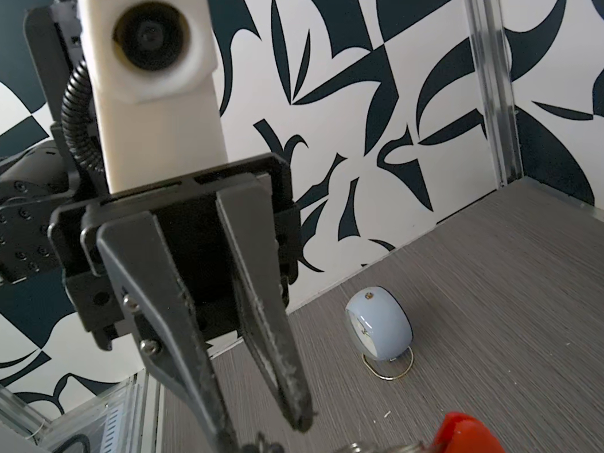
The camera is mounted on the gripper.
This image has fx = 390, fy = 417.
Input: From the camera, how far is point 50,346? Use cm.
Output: 66.5 centimetres.
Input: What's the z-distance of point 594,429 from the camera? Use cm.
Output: 39.0 centimetres.
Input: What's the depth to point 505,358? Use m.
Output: 0.474 metres.
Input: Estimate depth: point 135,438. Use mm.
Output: 609 millimetres.
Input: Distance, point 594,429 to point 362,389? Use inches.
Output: 9.3 inches.
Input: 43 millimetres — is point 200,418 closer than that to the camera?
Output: No.
